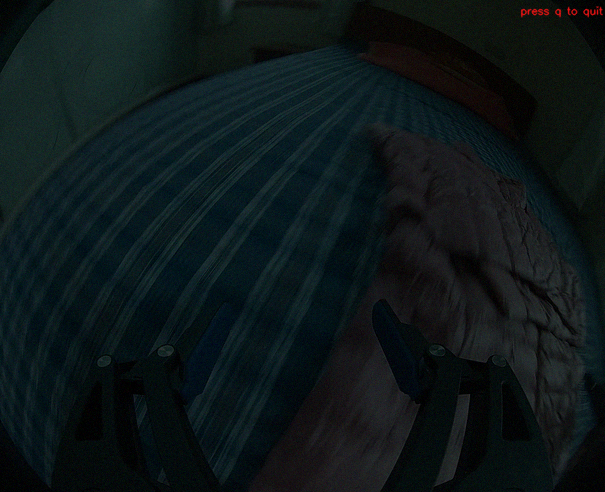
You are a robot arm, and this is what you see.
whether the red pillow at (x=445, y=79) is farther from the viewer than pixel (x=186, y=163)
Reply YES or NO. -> YES.
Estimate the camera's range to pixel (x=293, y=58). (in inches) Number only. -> 21.1
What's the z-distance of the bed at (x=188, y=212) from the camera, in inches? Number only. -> 6.5
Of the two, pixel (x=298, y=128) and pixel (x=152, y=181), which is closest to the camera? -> pixel (x=152, y=181)
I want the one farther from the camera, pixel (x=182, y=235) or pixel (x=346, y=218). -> pixel (x=346, y=218)
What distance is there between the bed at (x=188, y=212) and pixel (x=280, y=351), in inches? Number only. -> 4.8
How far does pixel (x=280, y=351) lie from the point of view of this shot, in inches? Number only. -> 4.8
